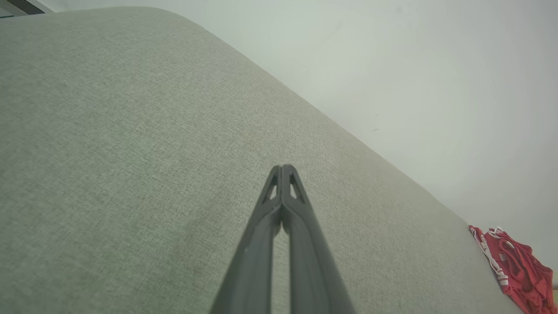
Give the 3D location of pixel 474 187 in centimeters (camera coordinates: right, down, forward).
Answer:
(66.2, 7.1, 69.2)

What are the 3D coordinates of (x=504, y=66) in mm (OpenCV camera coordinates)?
(553, -247, 485)

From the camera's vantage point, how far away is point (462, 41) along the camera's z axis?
0.47 m

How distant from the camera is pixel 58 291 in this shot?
4.11 inches

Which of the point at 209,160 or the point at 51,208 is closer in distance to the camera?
the point at 51,208

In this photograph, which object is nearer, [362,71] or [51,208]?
[51,208]

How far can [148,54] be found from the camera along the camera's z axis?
0.26 metres

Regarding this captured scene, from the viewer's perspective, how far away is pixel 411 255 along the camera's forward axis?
0.29m

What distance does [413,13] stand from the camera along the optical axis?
0.46 m

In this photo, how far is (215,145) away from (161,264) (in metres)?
0.12

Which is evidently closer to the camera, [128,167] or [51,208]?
[51,208]

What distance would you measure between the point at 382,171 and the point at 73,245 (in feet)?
1.46

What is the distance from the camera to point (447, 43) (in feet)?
1.58

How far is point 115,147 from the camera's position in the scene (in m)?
0.16

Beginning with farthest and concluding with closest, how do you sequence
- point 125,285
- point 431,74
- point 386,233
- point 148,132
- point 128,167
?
1. point 431,74
2. point 386,233
3. point 148,132
4. point 128,167
5. point 125,285

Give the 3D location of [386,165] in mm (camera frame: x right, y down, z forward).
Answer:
(234, -2, 459)

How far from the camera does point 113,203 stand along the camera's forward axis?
14.3cm

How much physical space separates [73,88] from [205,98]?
0.399ft

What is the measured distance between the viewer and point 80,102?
17.1 centimetres

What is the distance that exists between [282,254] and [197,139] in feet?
0.46

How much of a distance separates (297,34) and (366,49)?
17.6 cm

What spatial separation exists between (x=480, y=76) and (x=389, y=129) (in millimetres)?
246

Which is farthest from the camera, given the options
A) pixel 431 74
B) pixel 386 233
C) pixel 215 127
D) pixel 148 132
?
pixel 431 74
